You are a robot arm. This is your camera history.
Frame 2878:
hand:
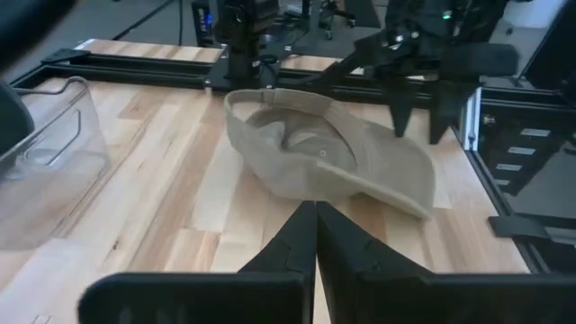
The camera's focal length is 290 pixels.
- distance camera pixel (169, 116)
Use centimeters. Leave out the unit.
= 47.3
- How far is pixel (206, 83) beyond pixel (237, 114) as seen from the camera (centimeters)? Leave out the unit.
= 13.4
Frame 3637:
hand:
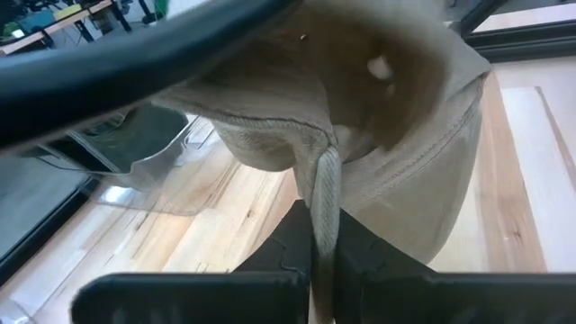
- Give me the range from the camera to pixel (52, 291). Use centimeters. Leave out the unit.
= 35.0
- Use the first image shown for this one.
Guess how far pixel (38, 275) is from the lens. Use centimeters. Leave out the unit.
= 27.1
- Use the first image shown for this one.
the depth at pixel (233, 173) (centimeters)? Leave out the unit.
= 38.4
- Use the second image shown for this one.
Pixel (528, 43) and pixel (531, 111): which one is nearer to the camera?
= pixel (531, 111)
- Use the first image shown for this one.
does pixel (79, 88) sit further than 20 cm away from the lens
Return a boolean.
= true
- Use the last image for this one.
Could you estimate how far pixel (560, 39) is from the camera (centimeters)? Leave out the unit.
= 41.8
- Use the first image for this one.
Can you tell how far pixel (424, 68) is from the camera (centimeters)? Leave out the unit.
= 30.4
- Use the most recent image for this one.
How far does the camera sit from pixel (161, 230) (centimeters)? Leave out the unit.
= 37.7
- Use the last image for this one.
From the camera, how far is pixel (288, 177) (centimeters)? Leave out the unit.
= 38.4
